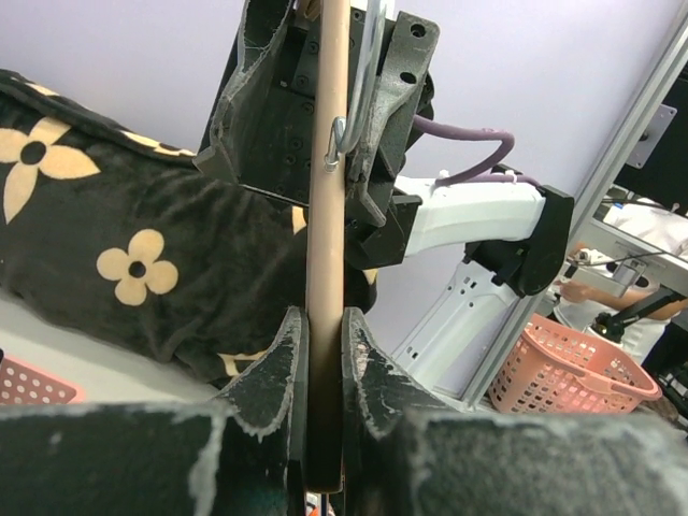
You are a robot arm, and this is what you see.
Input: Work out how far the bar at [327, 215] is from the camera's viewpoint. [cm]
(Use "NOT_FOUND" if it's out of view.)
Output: 14.4 cm
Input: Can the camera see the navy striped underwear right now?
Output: no
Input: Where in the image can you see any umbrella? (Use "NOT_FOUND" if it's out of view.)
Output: NOT_FOUND
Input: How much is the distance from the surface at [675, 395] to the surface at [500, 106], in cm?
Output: 311.2 cm
